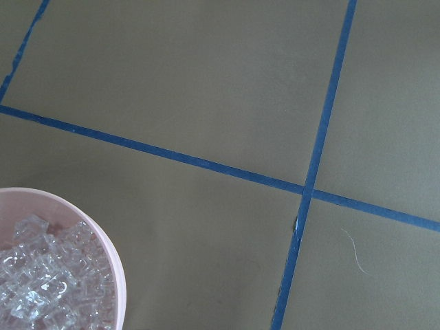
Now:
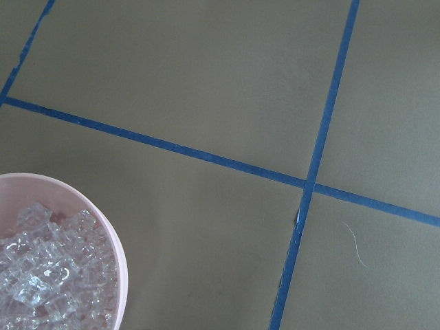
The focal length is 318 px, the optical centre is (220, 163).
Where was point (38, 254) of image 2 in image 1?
[35, 268]
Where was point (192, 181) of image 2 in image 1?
[189, 188]
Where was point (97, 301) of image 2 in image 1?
[95, 313]
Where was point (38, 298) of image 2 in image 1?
[36, 312]
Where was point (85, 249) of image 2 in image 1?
[83, 262]
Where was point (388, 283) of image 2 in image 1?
[387, 289]
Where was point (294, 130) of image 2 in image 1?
[292, 135]
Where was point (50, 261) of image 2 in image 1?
[48, 274]
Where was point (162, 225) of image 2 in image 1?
[160, 234]
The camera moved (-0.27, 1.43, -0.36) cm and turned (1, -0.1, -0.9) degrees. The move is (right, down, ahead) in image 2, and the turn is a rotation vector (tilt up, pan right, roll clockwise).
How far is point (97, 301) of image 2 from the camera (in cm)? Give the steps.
Same point in image 1: (95, 313)
Lens distortion: small
Without the rotation = (95, 313) rotated by (-1, 0.1, 0.9) degrees = (92, 318)
Parallax in y = 318 - 301 = 17 px
Pixels from centre = 318 - 163 = 155 px
Depth = (focal length * move down - pixels from centre * move ahead) / parallax = (318 * 1.43 - 155 * (-0.36)) / 17 = (454.74 - (-55.8)) / 17 = 510.54 / 17 = 30.0 cm
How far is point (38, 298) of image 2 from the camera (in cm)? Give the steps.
Same point in image 1: (36, 312)
Lens distortion: small
Without the rotation = (36, 312) rotated by (-1, 0.1, 0.9) degrees = (33, 316)
Parallax in y = 316 - 298 = 18 px
Pixels from centre = 316 - 163 = 153 px
Depth = (focal length * move down - pixels from centre * move ahead) / parallax = (318 * 1.43 - 153 * (-0.36)) / 18 = (454.74 - (-55.08)) / 18 = 509.82 / 18 = 28.3 cm
